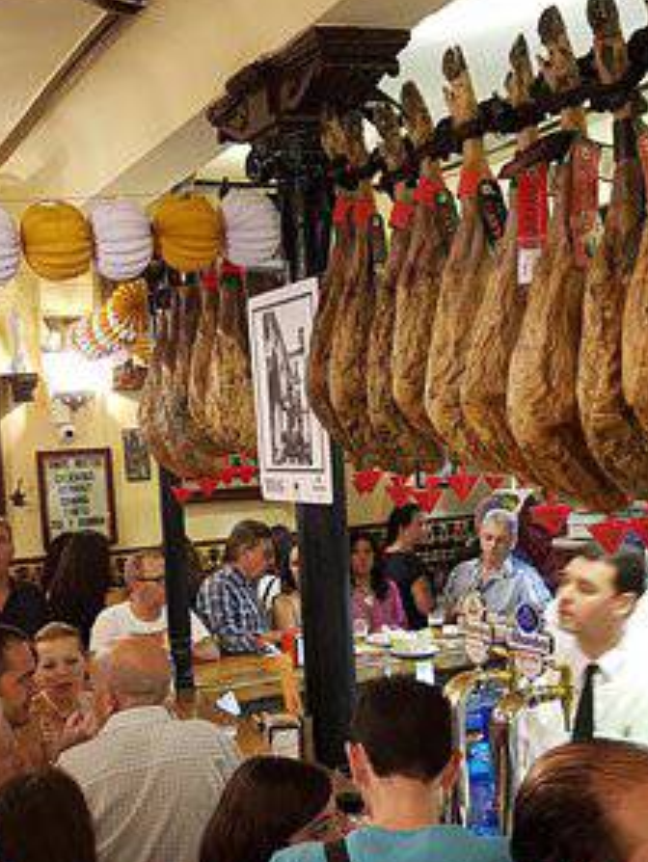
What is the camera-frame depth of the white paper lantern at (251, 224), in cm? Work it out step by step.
Edges: (251, 189), (251, 269)
Real size across the line of sight ≈ 27.5 cm
Apparent size = 269 − 189 = 80 px
Focal length ≈ 1090 px
Depth = focal length × real size ÷ apparent size = 1090 × 27.5 ÷ 80 = 374.7 cm
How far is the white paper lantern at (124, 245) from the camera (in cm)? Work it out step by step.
Edges: (120, 199), (120, 282)
Real size across the line of sight ≈ 28.3 cm
Apparent size = 282 − 199 = 83 px
Depth = focal length × real size ÷ apparent size = 1090 × 28.3 ÷ 83 = 371.7 cm
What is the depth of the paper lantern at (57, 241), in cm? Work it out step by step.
Edges: (57, 201), (57, 281)
Real size across the line of sight ≈ 27.7 cm
Apparent size = 281 − 201 = 80 px
Depth = focal length × real size ÷ apparent size = 1090 × 27.7 ÷ 80 = 377.4 cm
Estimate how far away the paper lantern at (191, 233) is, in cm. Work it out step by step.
Edges: (187, 193), (187, 273)
Real size across the line of sight ≈ 27.2 cm
Apparent size = 273 − 193 = 80 px
Depth = focal length × real size ÷ apparent size = 1090 × 27.2 ÷ 80 = 370.6 cm
